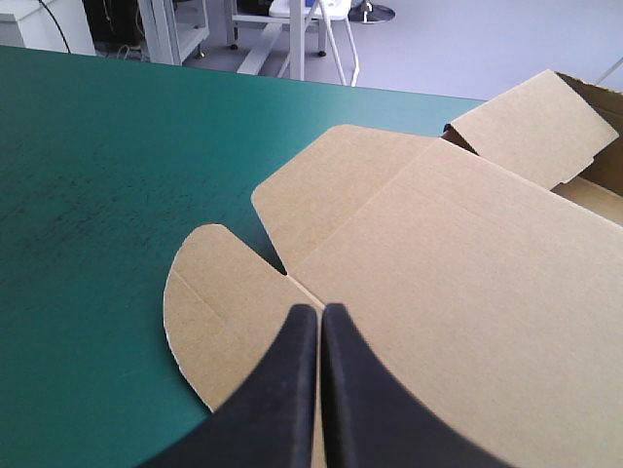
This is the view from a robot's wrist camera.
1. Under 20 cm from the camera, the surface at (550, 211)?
no
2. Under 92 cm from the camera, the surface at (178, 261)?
yes
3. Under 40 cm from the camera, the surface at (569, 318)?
yes
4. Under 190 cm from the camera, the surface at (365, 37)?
no
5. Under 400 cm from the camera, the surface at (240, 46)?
yes
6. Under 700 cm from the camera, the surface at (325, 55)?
yes
